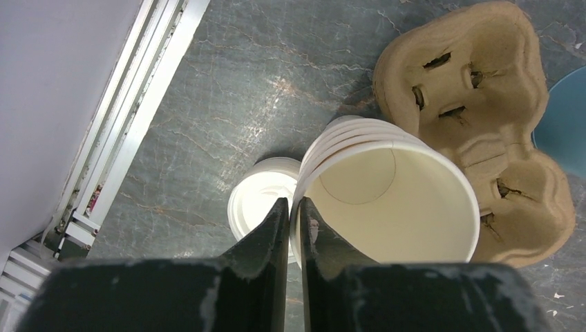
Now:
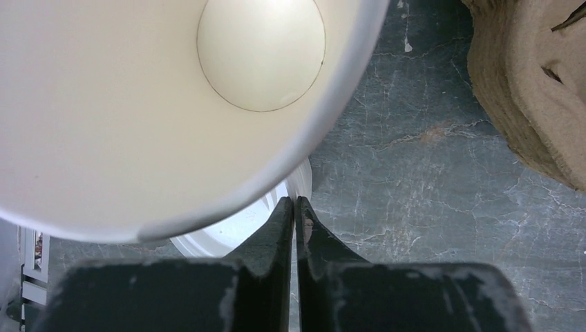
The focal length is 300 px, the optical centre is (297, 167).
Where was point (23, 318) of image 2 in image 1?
[59, 247]
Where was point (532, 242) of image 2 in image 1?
hidden
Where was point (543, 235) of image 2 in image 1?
hidden
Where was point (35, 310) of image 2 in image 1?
[73, 244]
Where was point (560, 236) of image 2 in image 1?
hidden
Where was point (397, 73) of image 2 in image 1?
hidden
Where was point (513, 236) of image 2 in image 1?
hidden
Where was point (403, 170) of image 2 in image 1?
hidden
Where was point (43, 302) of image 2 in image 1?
[83, 240]
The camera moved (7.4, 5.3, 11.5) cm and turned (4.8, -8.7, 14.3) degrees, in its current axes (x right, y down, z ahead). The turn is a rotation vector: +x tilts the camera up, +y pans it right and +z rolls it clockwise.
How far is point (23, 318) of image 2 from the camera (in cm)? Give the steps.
Match in image 1: (59, 247)
Lens distortion: small
With the camera's turn undone = (59, 247) rotated by (-4.8, 8.7, -14.3) degrees = (147, 313)
Parallax in x = 147 - 23 = 124 px
Pixels from centre = 147 - 297 = -150 px
Depth = (focal length · move right - pixels from centre · move ahead) / parallax = (300 · 7.4 - (-150) · 11.5) / 124 = (2220 - (-1725)) / 124 = 3945 / 124 = 31.8 cm
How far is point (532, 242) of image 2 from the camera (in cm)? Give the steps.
Match in image 1: hidden, so can't triangulate
Depth by eye ≈ 19.7 cm
